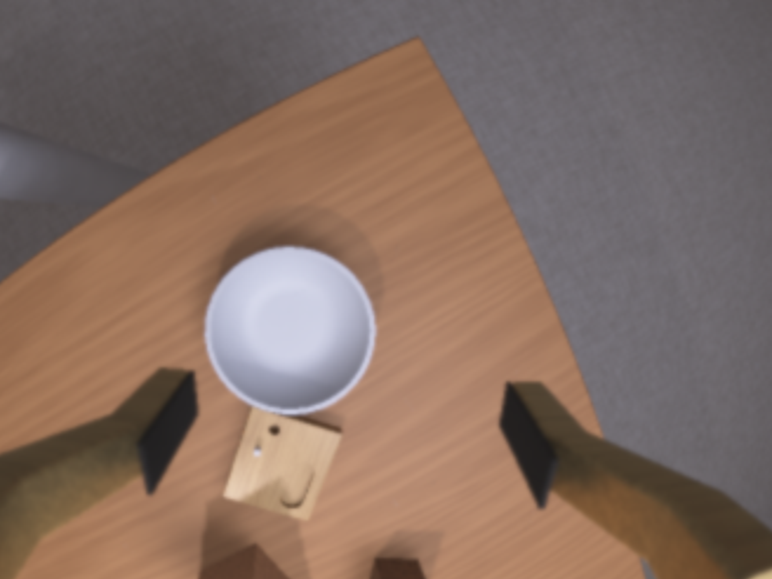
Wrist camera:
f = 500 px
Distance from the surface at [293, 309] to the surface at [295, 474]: 11.5 cm
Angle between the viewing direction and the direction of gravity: 13 deg
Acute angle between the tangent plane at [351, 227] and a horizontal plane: 0 deg
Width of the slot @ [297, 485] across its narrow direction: 1.7 cm
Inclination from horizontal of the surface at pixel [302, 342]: 0 deg
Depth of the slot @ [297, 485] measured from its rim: 0.6 cm
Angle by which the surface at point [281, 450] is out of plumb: 89 deg
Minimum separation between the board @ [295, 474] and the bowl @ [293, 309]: 1.2 cm
